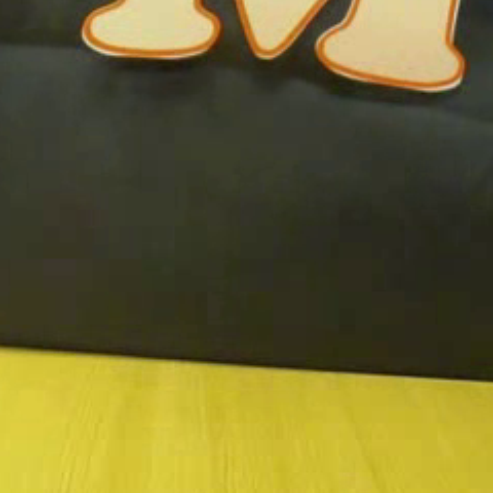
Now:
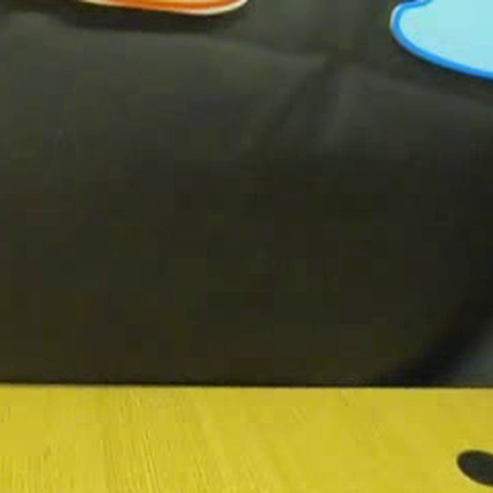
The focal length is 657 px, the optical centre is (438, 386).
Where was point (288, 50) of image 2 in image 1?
[490, 120]
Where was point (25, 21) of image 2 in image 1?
[298, 87]
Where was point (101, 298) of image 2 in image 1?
[347, 305]
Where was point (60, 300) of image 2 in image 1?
[315, 305]
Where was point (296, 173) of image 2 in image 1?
out of view
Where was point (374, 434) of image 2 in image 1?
out of view
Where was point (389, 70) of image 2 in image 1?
out of view
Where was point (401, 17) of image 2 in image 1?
out of view
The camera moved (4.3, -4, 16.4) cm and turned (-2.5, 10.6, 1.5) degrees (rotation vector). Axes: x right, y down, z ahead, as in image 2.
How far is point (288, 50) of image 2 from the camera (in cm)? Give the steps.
Match in image 1: (490, 120)
Lens distortion: too large to triangulate
Depth ≈ 41.2 cm
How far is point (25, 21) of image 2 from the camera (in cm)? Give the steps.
Match in image 1: (298, 87)
Lens distortion: too large to triangulate
Depth ≈ 30.1 cm
